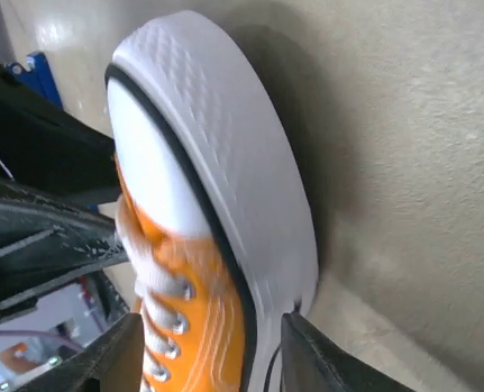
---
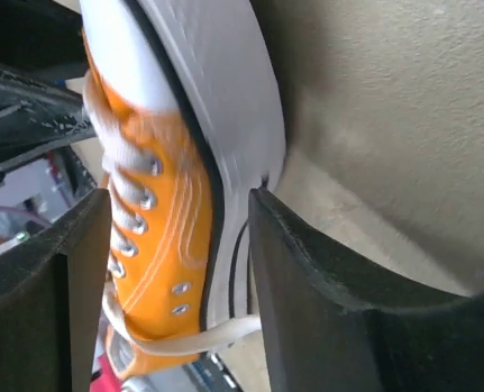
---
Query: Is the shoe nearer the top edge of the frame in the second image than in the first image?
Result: Yes
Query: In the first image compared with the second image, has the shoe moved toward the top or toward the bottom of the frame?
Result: Toward the bottom
